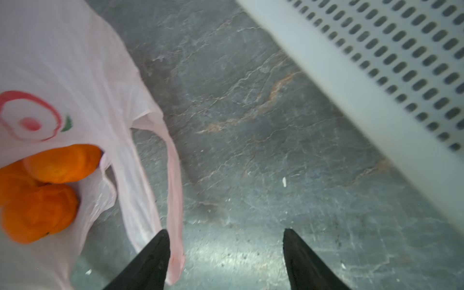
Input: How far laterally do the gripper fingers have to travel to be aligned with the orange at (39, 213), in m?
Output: It's 0.258 m to the left.
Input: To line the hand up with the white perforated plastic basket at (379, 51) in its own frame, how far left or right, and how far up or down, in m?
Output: Go 0.132 m to the right and 0.092 m up.
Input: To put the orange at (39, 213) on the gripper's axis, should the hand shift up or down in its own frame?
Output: To aim directly at the orange at (39, 213), the end effector must shift, in its own frame, down.
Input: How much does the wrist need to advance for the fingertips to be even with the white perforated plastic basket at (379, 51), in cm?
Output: That'd be 9.9 cm.
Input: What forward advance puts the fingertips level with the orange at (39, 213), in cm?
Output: 9.3 cm forward.
